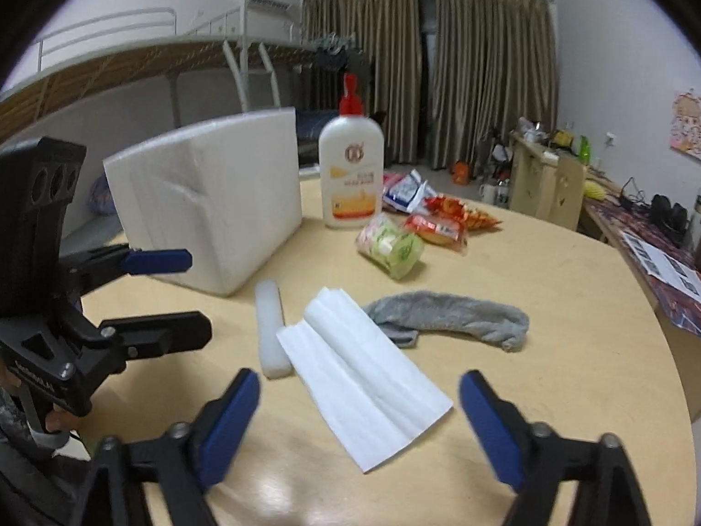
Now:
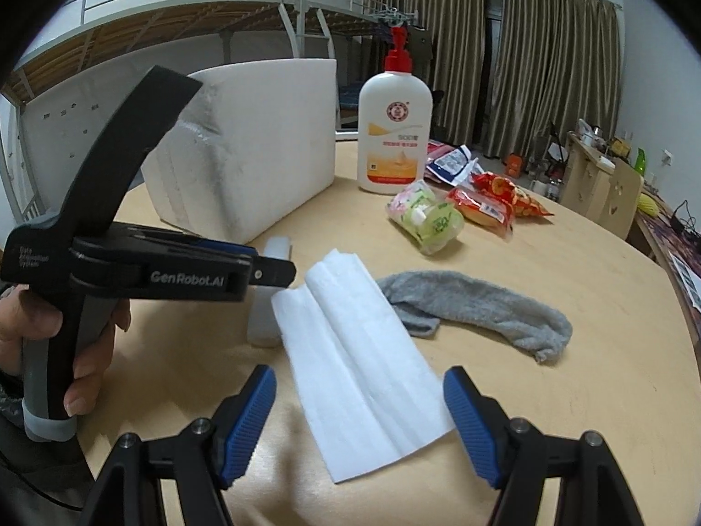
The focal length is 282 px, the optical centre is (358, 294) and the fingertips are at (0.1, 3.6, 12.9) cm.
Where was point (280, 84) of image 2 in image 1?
[251, 141]
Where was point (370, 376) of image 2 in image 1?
[375, 383]
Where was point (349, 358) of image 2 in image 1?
[354, 373]
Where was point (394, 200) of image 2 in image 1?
[361, 235]
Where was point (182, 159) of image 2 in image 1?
[172, 219]
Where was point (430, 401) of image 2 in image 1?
[425, 393]
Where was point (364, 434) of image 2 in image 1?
[379, 429]
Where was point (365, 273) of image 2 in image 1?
[353, 303]
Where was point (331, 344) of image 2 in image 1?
[337, 365]
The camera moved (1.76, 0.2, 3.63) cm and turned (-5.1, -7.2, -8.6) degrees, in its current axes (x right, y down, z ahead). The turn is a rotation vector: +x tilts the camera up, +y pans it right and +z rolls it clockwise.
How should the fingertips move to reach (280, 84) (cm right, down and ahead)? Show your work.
Same point in image 1: (251, 141)
Lens distortion: too large to triangulate
Estimated depth ≈ 18.1 cm
Right of the camera ≈ -6.6 cm
Down from the camera ≈ -17.7 cm
Offset = (right, down, depth) - fingertips = (-6.6, -17.7, 18.1) - (0.1, 3.6, 12.9) = (-6.7, -21.3, 5.2) cm
Would the fingertips close on that exact spot? no
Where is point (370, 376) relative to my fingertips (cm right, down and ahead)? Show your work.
Same point in image 1: (375, 383)
Lens distortion: small
Corrected for the turn = (375, 383) rotated by (5.1, 7.2, 8.6) degrees = (398, 361)
Parallax in x = 398 - 370 = 28 px
Pixels from centre = 398 - 358 = 40 px
Depth = (focal length * move right - pixels from centre * move ahead) / parallax = (282 * 1.76 - 40 * 3.63) / 28 = (496.32 - 145.2) / 28 = 351.12 / 28 = 12.5 cm
Right of the camera = (x - centre x) * depth / focal length = (370 - 358) * 12.5 / 282 = 0.5 cm
Down from the camera = (y - centre y) * depth / focal length = (376 - 294) * 12.5 / 282 = 3.6 cm
Offset = (right, down, depth) - fingertips = (0.5, 3.6, 12.5) - (0.1, 3.6, 12.9) = (0.4, 0.0, -0.4) cm
Would the fingertips close on that exact spot? yes
